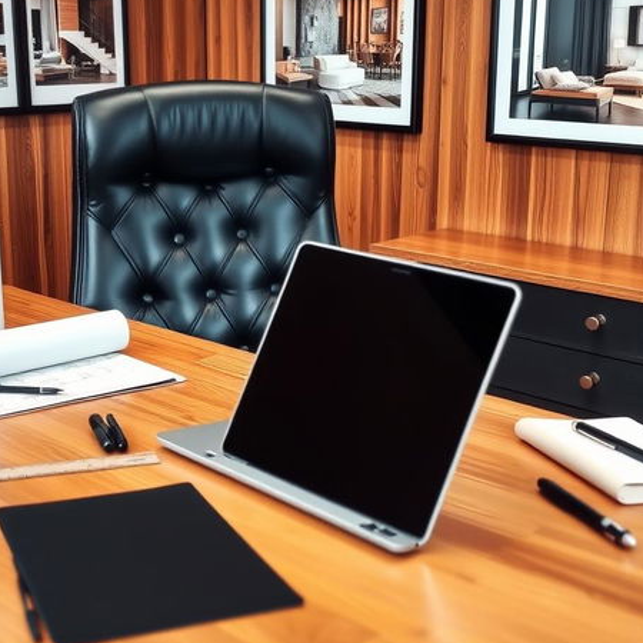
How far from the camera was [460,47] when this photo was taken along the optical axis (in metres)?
3.31

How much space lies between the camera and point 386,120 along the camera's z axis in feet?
11.6

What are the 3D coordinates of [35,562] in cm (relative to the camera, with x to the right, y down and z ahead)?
(-27, 23, 95)

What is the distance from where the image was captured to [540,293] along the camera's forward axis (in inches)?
107

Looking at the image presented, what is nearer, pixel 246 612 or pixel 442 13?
pixel 246 612

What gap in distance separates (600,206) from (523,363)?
604mm

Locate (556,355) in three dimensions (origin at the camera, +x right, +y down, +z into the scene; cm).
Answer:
(64, 9, 273)

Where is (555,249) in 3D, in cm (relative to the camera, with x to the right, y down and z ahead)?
(72, -22, 309)

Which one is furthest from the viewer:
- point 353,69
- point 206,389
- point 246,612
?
point 353,69

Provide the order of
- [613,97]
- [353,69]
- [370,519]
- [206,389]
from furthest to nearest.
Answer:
[353,69] > [613,97] > [206,389] > [370,519]

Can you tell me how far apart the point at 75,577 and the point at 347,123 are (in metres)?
2.95

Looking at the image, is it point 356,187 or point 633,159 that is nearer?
point 633,159

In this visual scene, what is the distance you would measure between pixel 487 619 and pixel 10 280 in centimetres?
301

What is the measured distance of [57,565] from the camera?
947 millimetres

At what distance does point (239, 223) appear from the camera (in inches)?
89.2

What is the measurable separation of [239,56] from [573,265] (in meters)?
1.83

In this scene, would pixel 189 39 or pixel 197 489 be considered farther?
pixel 189 39

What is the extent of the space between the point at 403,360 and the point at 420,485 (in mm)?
136

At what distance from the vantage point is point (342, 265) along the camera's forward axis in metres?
1.17

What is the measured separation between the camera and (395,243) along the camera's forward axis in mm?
3118

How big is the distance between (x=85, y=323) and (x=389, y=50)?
2.21 meters

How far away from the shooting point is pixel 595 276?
268 cm

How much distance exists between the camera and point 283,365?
119 centimetres
